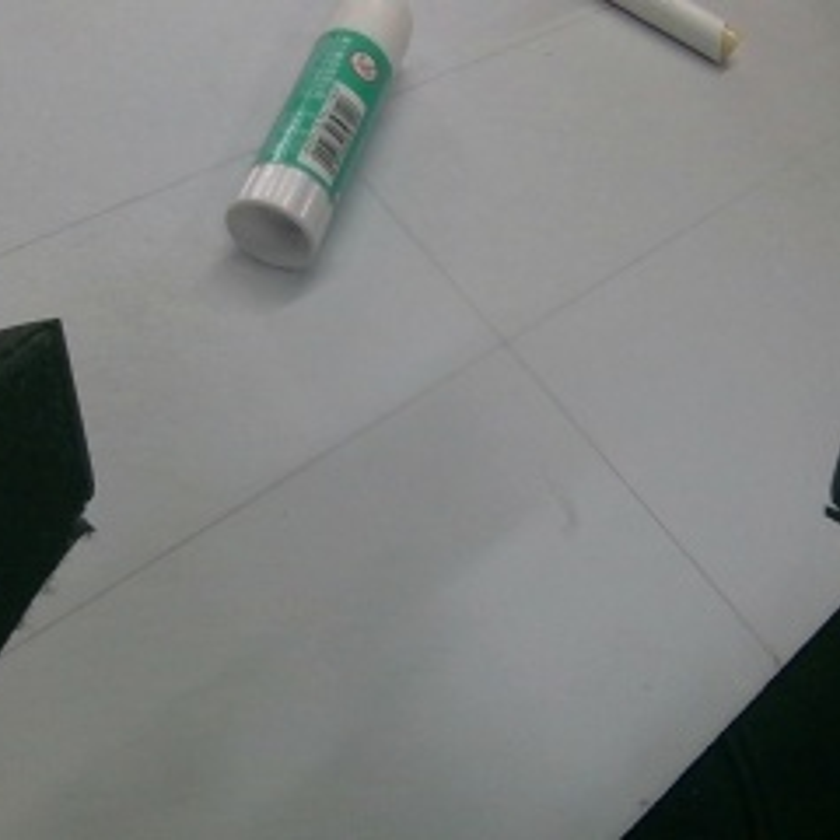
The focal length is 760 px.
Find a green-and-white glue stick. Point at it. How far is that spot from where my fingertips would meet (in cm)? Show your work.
Where the fingertips would meet: pixel (443, 387), depth ~ 10.8 cm
Green-and-white glue stick: pixel (320, 127), depth ~ 20.3 cm
Forward = object depth - fingertip depth = 20.3 - 10.8 = 9.5 cm
Right of the fingertips ~ -2.9 cm
Down from the fingertips ~ -7.4 cm
Distance = sqrt(forward**2 + right**2 + down**2) = sqrt(9.5**2 + (-2.9)**2 + (-7.4)**2) = 12.4 cm
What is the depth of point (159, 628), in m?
0.164
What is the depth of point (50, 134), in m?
0.217
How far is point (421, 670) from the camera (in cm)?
17.0
